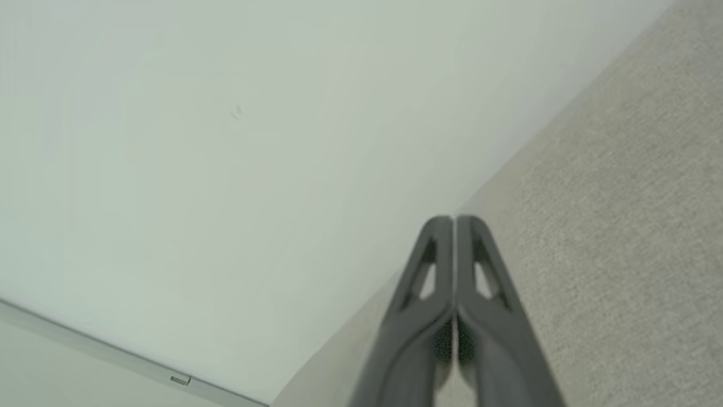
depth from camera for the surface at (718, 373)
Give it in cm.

18.2 centimetres.

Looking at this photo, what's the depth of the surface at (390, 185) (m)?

0.749 metres.

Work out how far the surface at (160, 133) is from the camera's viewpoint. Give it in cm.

78.3 centimetres.

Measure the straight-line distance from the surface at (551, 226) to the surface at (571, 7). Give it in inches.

13.0 inches.

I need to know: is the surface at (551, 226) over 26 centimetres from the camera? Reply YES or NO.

YES.

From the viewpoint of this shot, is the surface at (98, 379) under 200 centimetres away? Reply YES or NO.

YES.

